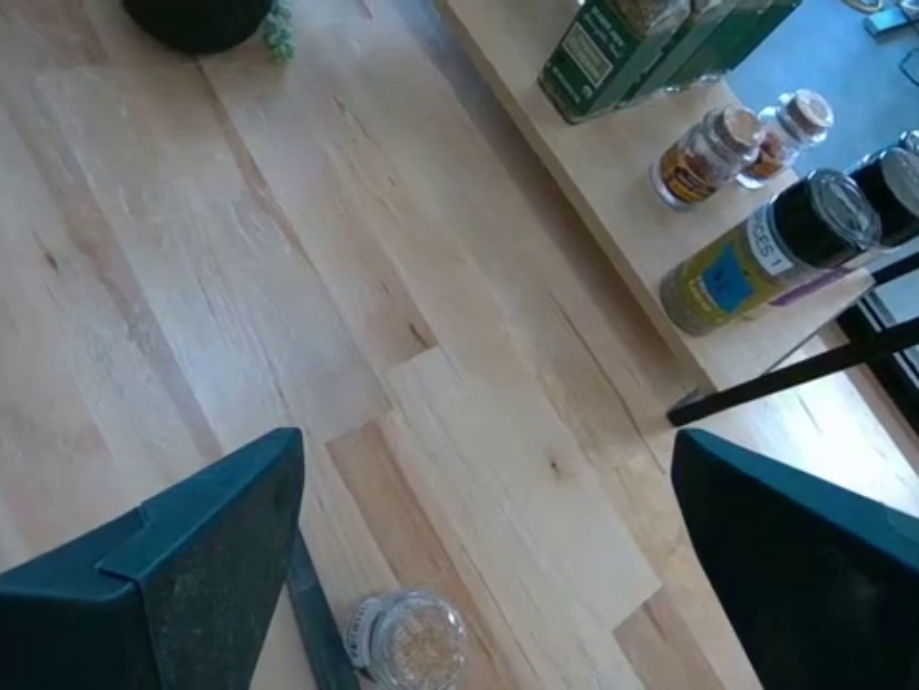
In the real world, how wide is the spice jar at (x=699, y=163), in m?
0.038 metres.
Checking: how far is the spice jar at (x=699, y=163) from my camera right now, in m?
0.371 metres.
